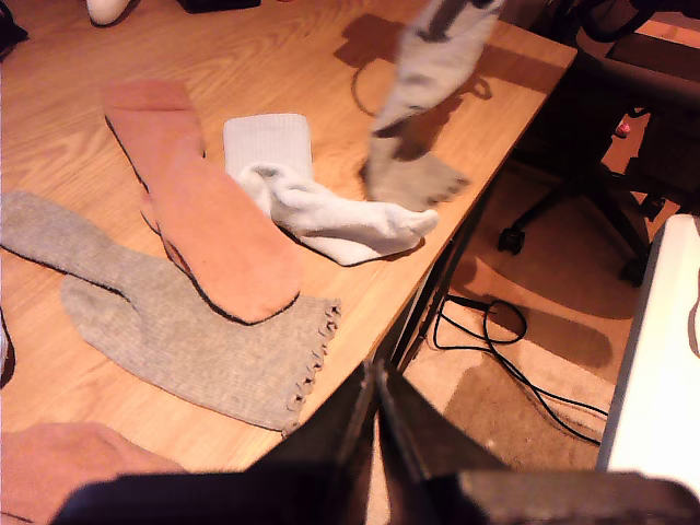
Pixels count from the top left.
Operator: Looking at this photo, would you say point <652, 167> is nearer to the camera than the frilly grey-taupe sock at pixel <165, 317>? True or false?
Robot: False
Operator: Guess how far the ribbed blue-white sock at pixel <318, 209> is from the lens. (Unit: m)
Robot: 0.33 m
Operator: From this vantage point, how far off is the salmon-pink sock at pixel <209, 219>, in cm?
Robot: 32 cm
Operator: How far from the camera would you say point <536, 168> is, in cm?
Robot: 171 cm
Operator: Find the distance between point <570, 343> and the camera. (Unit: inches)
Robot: 51 in
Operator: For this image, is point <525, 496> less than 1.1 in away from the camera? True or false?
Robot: False
